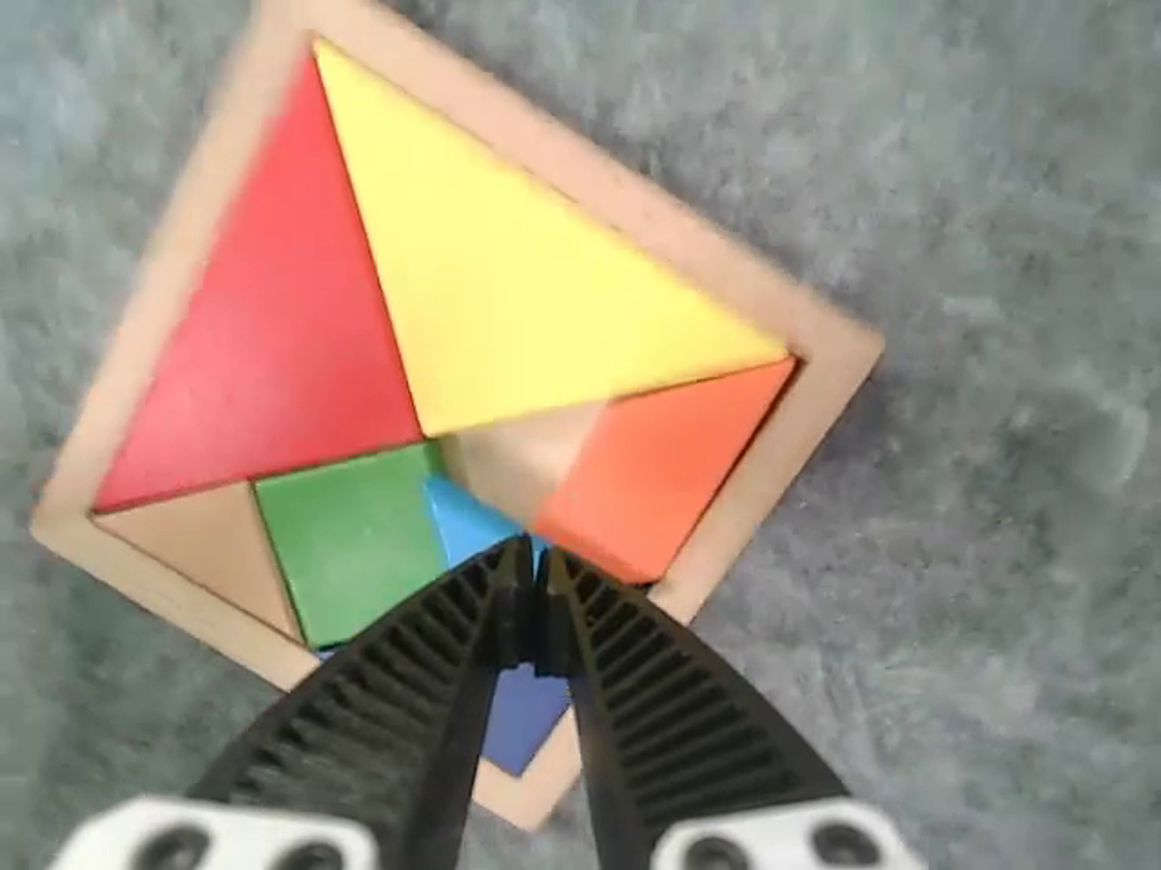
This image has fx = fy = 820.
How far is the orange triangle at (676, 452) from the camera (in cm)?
15.2
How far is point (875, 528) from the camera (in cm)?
16.0
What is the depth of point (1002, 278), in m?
0.147
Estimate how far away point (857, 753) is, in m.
0.170
